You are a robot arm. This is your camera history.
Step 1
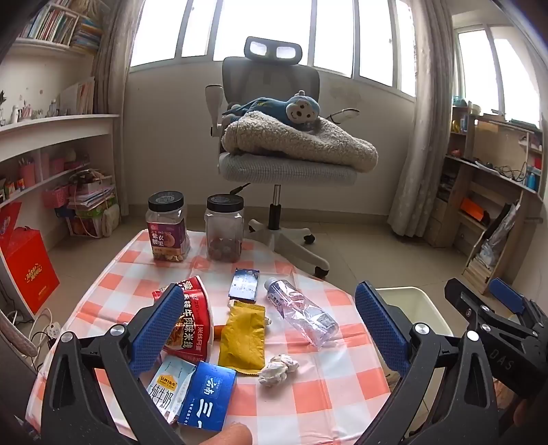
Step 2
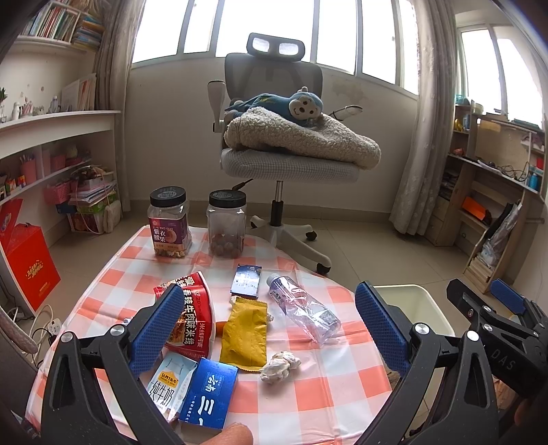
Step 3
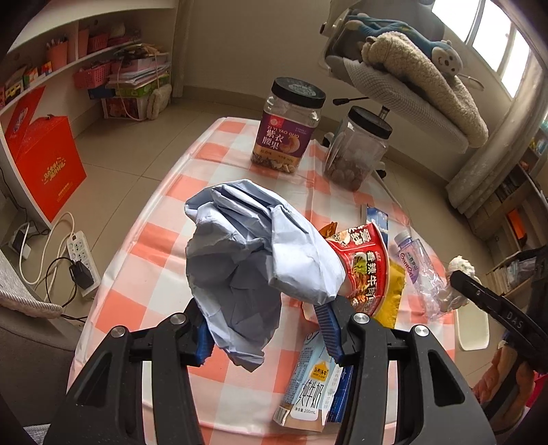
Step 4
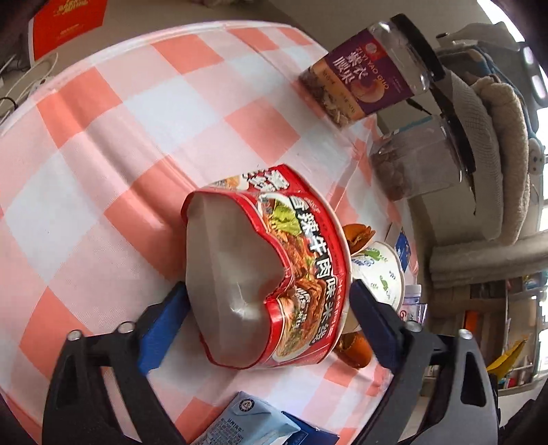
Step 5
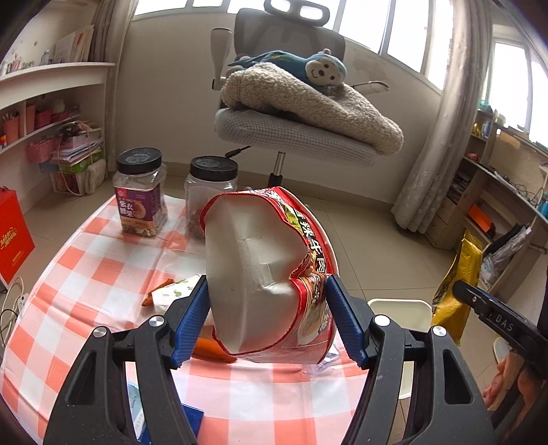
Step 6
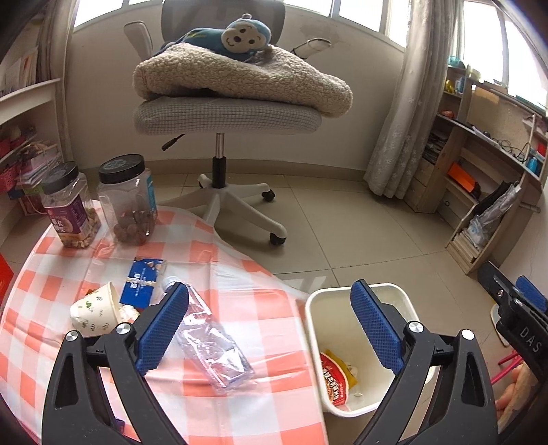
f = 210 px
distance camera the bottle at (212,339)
21.6 centimetres
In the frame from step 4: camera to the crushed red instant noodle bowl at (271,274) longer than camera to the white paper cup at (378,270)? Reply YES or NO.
NO
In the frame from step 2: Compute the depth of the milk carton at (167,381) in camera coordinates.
20.7 centimetres
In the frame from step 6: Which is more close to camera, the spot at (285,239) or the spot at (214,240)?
the spot at (214,240)
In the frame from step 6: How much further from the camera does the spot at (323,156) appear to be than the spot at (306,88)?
88.5 centimetres
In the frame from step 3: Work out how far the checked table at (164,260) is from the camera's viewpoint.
25.0 centimetres
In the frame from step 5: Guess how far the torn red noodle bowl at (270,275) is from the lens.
9.7 centimetres
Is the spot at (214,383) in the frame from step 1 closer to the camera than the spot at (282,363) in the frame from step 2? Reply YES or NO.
YES
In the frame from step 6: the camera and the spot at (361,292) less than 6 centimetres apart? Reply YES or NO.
NO
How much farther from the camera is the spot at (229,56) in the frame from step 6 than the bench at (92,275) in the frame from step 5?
10.2 centimetres
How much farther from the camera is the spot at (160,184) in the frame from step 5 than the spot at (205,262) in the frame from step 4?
28.5 centimetres
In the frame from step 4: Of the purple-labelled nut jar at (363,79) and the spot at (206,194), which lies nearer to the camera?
the spot at (206,194)
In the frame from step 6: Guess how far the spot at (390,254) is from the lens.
86.0 centimetres
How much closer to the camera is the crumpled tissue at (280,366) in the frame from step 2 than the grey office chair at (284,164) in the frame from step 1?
34.0 centimetres
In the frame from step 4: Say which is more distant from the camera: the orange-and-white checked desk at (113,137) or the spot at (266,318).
the orange-and-white checked desk at (113,137)
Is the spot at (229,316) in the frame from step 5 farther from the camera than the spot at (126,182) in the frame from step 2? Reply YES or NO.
NO
